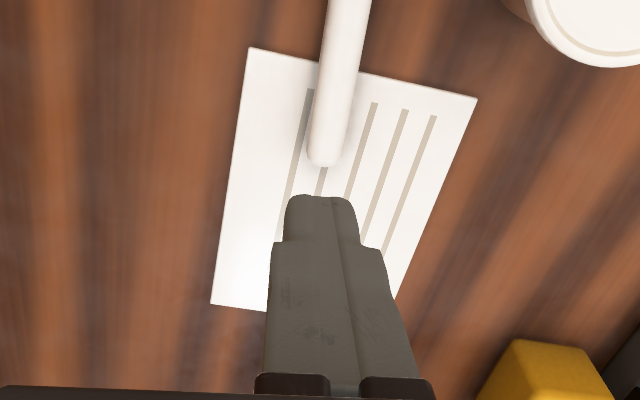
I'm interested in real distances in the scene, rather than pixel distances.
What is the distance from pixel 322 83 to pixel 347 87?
1.4 centimetres

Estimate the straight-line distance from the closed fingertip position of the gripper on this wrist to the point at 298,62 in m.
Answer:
0.15

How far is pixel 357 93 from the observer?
284 mm

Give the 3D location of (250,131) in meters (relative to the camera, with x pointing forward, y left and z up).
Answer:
(0.295, 0.043, 0.042)

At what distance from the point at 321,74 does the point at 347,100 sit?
2.0cm

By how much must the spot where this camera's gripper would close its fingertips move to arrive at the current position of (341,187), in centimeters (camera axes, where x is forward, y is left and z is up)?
(16.4, -1.6, 1.9)

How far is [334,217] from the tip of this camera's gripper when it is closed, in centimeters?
2.1

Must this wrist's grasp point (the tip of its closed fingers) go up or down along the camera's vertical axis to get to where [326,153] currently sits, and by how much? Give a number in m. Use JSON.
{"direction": "up", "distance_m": 0.038}

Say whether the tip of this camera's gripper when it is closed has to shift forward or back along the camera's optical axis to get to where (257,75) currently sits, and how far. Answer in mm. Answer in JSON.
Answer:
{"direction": "forward", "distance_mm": 124}

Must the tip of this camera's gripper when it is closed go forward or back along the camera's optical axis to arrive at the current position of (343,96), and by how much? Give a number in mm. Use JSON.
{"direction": "forward", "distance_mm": 109}

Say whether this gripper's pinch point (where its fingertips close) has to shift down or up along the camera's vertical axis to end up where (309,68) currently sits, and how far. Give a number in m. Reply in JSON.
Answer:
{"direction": "up", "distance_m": 0.087}

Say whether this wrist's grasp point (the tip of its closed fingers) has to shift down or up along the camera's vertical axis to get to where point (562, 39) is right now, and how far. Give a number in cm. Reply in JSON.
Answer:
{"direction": "up", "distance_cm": 8.0}

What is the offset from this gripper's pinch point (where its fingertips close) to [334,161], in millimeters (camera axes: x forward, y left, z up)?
(130, -10, 34)

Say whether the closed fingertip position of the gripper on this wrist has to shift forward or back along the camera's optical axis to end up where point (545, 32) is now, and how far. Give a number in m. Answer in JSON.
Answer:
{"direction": "forward", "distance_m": 0.050}

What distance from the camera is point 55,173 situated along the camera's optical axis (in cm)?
31.0

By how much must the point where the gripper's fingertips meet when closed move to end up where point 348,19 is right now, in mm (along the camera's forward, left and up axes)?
(89, -16, 102)

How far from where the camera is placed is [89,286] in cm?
36.0

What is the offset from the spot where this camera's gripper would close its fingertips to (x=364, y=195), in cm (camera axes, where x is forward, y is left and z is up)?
(16.8, -3.1, 1.4)

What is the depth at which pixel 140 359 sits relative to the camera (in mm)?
403

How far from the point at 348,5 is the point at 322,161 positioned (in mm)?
87
